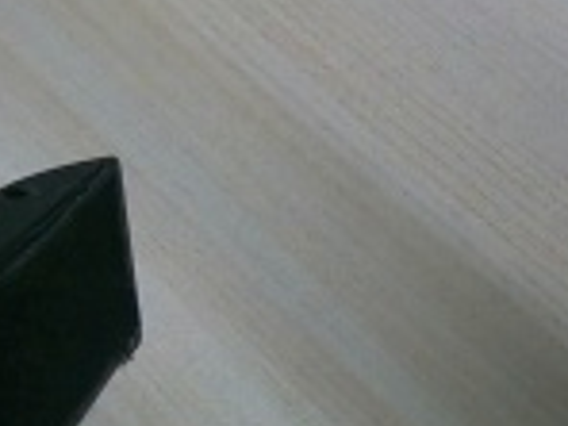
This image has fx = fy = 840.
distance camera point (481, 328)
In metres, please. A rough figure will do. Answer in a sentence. The range from the camera to point (481, 328) is 0.15 m.
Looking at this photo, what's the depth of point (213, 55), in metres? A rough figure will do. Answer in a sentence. Measured from the camera, point (213, 55) is 0.17 m away.
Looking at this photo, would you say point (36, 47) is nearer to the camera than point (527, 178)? No
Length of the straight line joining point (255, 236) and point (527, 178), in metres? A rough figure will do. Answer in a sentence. The vector from point (255, 236) to point (527, 178) has a length of 0.05 m.
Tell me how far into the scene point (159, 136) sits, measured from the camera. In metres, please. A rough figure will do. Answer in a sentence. Looking through the camera, point (159, 136) is about 0.17 m away.
